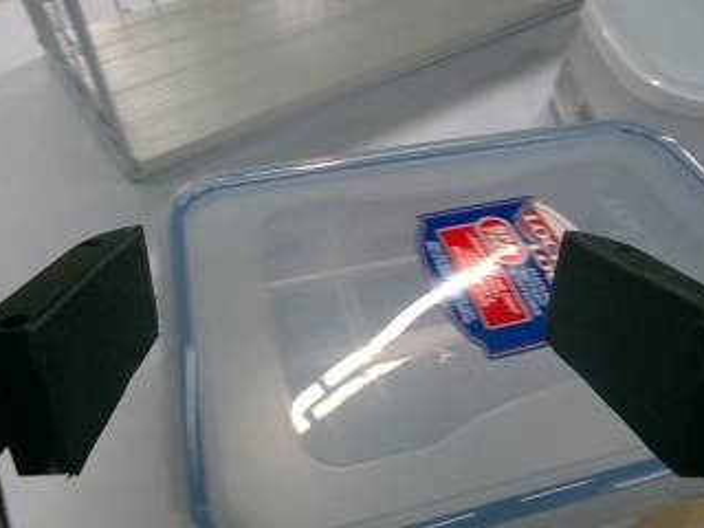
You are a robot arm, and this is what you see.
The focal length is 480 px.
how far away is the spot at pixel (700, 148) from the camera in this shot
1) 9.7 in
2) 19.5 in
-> 1
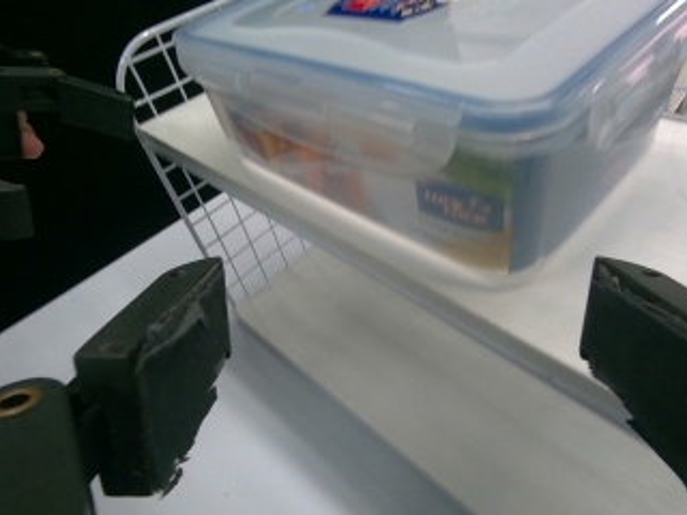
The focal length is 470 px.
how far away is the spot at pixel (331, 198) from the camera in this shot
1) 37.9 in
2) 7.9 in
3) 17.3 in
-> 2
